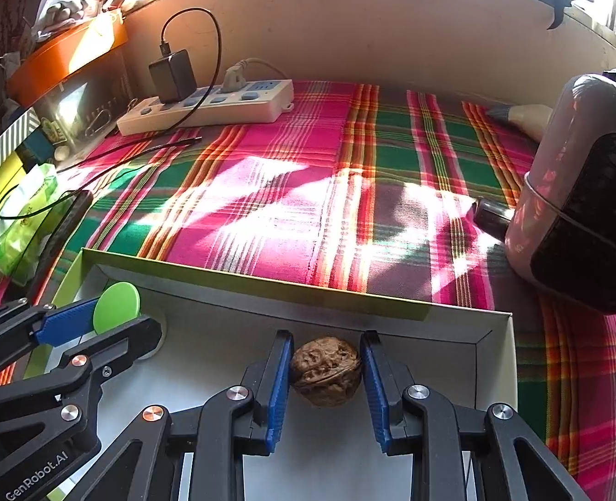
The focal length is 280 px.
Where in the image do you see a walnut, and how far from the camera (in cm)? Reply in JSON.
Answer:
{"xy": [327, 369], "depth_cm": 9.8}

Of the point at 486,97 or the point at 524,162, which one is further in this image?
the point at 486,97

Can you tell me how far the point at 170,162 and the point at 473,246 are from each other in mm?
273

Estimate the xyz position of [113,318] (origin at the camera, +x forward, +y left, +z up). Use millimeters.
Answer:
(113, 98, -32)

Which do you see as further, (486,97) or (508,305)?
(486,97)

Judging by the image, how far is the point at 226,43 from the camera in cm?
34.3

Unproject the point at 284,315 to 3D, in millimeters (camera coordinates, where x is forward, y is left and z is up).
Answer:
(135, 11, -32)

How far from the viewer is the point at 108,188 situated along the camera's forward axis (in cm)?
24.4

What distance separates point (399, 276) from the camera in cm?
15.1

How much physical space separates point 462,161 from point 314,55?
0.872 feet

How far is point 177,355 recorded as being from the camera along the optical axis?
131 millimetres

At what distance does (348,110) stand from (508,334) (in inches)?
10.74

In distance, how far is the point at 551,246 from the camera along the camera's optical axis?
0.10 m

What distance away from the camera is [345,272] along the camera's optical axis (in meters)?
0.16

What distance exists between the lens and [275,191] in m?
0.20

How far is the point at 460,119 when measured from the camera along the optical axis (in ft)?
0.88

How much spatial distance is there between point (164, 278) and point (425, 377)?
14.0 centimetres
